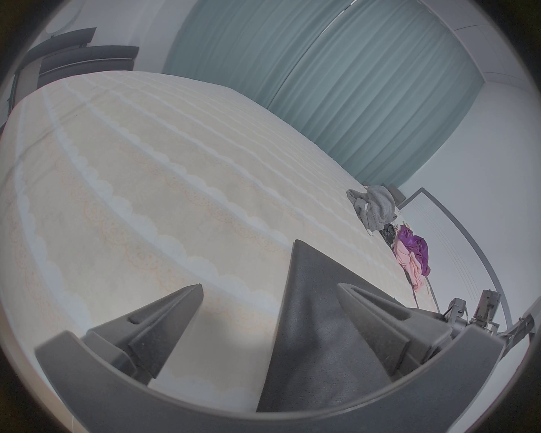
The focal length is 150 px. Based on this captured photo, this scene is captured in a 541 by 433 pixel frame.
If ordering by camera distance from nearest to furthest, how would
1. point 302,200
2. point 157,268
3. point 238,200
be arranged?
1. point 157,268
2. point 238,200
3. point 302,200

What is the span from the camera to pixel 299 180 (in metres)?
0.32

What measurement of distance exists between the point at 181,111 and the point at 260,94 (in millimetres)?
1385

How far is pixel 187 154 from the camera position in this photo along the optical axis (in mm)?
171

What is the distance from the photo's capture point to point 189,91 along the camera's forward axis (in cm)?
36.4

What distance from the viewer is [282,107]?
1.24m

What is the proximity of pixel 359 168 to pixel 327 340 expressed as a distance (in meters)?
1.73

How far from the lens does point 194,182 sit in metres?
0.15

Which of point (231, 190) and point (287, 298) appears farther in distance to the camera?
point (231, 190)

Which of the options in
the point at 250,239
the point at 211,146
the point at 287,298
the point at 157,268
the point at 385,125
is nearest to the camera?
the point at 157,268

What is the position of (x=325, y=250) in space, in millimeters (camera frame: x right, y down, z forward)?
(82, 49, 207)

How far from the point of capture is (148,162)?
12.7 cm

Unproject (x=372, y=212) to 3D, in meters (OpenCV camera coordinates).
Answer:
(0.315, -0.012, 0.392)

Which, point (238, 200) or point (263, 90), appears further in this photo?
point (263, 90)

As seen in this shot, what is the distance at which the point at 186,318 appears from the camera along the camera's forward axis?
0.07m

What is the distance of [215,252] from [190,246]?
0.069 feet

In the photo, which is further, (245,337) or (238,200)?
(238,200)

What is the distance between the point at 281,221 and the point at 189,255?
0.394 feet

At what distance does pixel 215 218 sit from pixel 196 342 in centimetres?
10.5

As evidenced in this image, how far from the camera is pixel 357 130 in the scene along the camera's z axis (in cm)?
118.1

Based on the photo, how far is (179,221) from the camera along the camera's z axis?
114 mm

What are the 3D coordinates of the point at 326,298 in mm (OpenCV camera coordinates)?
(58, 84, 132)

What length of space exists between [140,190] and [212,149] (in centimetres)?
13.5
